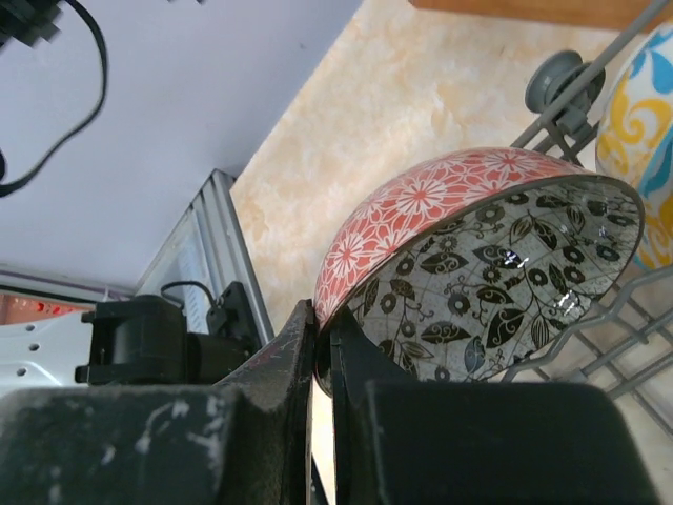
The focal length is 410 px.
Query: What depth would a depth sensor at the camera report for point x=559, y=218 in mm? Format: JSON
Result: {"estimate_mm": 159}
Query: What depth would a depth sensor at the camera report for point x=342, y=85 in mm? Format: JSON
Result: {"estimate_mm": 435}
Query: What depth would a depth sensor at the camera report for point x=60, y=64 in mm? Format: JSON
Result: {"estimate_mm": 446}
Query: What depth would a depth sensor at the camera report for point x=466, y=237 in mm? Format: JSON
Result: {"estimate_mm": 176}
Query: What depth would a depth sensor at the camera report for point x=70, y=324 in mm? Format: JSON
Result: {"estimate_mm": 316}
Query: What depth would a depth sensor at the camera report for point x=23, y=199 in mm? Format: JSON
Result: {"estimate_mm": 534}
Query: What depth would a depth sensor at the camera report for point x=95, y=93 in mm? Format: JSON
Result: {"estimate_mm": 478}
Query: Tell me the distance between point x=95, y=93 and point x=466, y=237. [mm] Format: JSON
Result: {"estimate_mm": 489}
